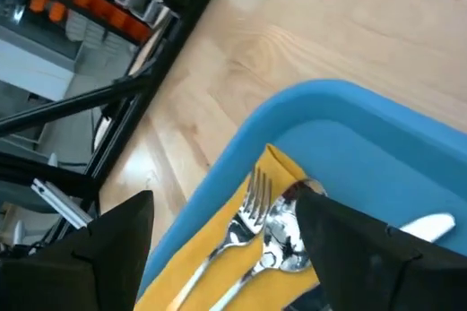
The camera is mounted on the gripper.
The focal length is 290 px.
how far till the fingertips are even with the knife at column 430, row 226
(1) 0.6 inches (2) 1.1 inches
1
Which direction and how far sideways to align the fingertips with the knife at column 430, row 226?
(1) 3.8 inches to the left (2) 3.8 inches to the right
2
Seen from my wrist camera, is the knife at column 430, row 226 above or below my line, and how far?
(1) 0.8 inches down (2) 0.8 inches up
1
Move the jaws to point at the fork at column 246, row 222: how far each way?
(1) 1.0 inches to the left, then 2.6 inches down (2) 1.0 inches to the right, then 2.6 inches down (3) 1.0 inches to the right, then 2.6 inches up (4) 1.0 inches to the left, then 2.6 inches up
2
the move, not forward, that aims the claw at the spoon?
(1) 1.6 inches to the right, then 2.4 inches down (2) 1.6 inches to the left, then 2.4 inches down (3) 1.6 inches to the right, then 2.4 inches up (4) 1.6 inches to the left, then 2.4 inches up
1
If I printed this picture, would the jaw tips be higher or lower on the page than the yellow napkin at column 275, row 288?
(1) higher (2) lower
1
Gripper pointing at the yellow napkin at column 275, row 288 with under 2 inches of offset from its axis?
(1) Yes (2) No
2
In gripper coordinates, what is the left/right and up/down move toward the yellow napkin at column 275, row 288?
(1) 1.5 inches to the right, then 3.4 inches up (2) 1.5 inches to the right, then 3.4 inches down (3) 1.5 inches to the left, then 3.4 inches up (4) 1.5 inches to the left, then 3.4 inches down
2
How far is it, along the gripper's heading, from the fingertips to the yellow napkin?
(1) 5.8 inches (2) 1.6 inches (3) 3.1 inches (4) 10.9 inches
2
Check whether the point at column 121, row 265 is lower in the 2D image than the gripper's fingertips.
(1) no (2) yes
2
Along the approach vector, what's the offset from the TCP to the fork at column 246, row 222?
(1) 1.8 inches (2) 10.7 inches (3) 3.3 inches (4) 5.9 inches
3
